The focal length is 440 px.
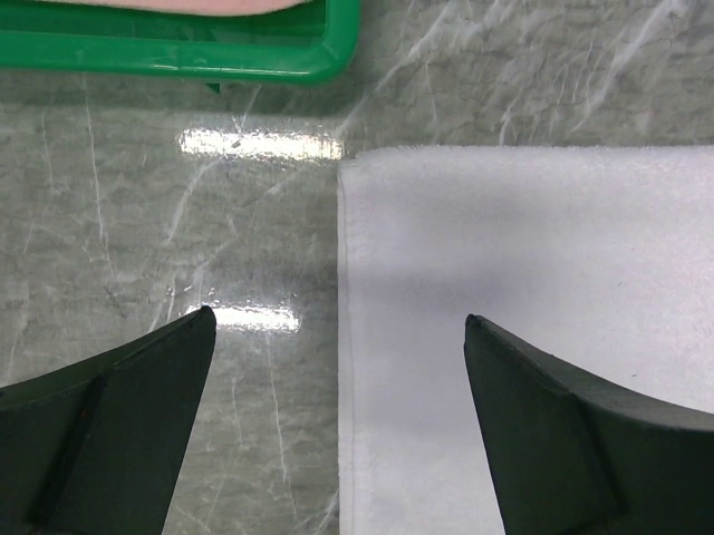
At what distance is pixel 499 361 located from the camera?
114 millimetres

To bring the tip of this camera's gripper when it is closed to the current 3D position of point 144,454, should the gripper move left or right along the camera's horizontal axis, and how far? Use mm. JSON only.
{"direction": "left", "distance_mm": 44}

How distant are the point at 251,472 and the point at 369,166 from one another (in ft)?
0.614

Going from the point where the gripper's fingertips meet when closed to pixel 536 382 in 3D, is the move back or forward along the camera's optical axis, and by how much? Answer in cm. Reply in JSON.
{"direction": "back", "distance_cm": 5.9}

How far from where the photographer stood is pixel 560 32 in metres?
0.211

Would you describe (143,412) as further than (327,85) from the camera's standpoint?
No

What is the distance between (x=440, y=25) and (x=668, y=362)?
0.219m

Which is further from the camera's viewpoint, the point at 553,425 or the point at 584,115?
the point at 584,115

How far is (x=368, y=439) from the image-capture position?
0.252 meters

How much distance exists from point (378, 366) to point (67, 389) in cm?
17.9

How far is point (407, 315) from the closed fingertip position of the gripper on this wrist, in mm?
95

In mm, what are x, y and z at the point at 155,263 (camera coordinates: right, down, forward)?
(-105, -4, 229)

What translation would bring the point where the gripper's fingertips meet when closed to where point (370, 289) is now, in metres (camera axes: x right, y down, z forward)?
(0.014, -0.008, 0.085)

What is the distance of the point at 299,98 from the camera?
0.703 ft

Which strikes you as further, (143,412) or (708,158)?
(708,158)

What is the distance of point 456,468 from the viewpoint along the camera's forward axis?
257 mm

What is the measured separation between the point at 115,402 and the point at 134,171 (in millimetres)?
164

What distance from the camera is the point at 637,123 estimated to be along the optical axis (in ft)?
0.722

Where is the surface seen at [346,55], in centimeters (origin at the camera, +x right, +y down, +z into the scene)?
(-0.3, -7.7, 15.5)

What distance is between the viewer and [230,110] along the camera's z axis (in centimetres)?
21.5

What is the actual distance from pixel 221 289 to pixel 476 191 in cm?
14.3

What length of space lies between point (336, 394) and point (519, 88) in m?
0.187

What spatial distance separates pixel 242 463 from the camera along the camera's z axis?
9.98 inches

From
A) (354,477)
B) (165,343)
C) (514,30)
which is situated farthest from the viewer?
(354,477)

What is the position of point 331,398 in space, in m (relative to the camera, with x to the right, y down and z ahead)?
(-0.013, 0.072, 0.247)

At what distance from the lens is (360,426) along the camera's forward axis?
0.250 m

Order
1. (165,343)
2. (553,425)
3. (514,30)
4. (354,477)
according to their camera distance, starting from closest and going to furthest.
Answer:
1. (553,425)
2. (165,343)
3. (514,30)
4. (354,477)
